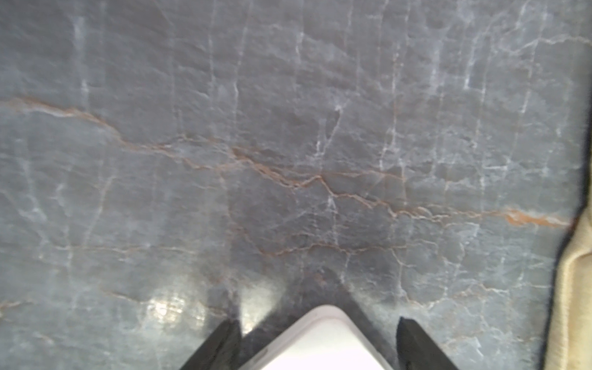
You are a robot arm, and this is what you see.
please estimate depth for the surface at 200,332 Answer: About 0.096 meters.
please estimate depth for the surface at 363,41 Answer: About 0.082 meters.
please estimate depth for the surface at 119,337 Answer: About 0.094 meters.
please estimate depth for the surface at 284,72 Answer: About 0.082 meters.
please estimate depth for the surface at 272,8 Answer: About 0.079 meters.
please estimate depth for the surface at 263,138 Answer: About 0.085 meters.
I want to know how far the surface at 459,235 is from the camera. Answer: Looks like 0.097 meters.
